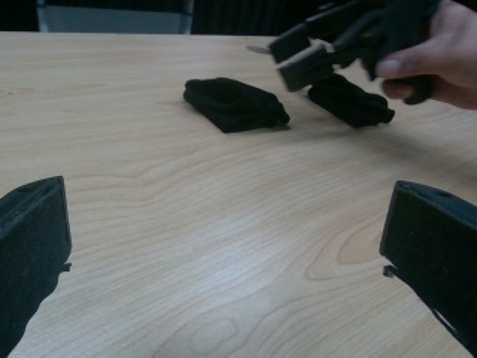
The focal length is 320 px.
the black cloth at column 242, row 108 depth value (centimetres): 31
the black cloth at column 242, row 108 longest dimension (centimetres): 9
